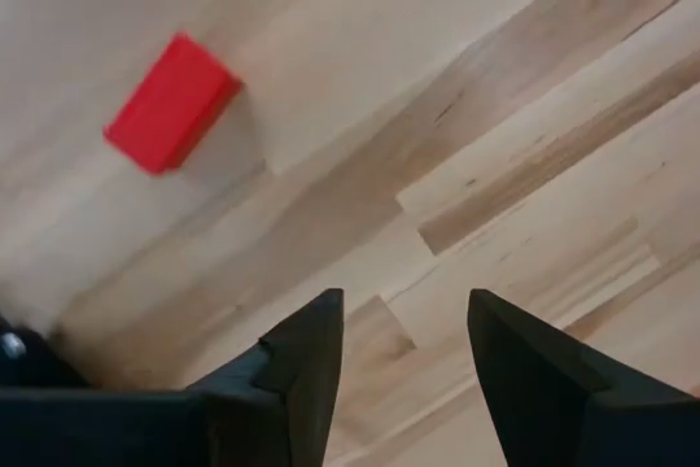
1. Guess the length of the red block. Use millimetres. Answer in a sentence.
Measured along its longest side, the red block is about 59 mm.
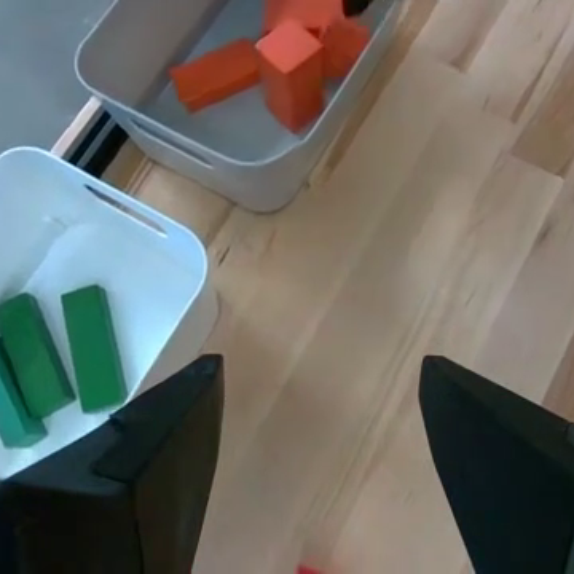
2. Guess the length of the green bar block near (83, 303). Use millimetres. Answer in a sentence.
Measured along its longest side, the green bar block near (83, 303) is about 73 mm.
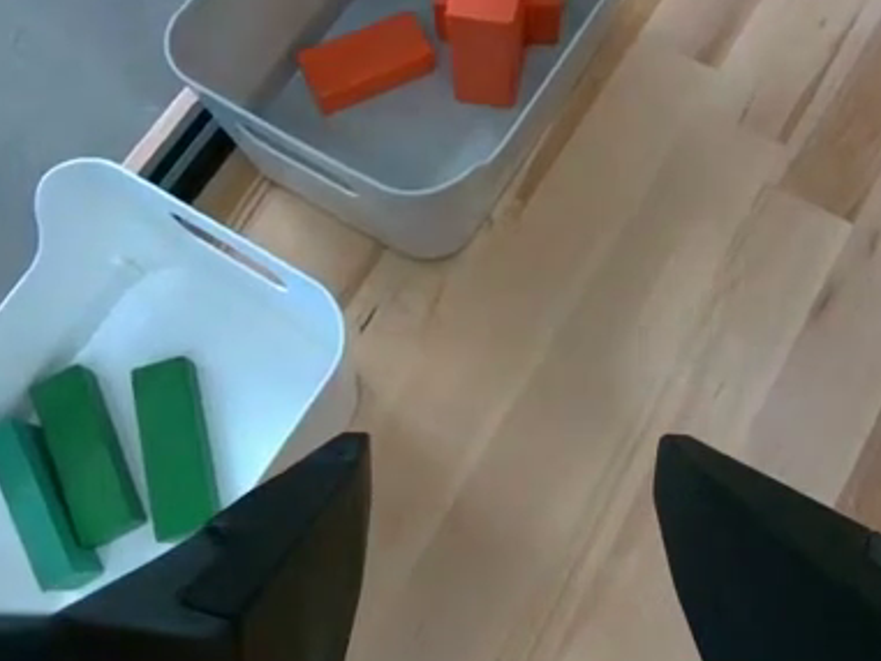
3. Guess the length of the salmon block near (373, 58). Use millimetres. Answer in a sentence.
Measured along its longest side, the salmon block near (373, 58) is about 60 mm.
